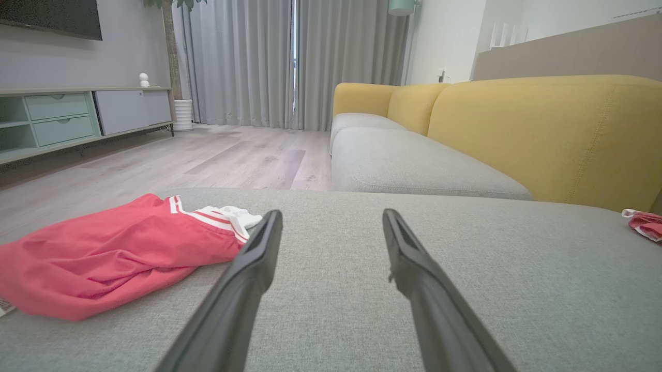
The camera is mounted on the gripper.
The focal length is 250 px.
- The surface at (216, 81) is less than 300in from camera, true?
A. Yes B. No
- A. Yes
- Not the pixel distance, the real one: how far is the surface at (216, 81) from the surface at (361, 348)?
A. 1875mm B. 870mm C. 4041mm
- C. 4041mm
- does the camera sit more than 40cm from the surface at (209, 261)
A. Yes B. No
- B. No
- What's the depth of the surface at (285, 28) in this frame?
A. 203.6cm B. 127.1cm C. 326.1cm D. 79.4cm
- C. 326.1cm
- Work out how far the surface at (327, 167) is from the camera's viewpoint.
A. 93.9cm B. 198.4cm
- B. 198.4cm
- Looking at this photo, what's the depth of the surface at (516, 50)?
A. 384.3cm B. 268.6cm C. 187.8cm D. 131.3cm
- D. 131.3cm
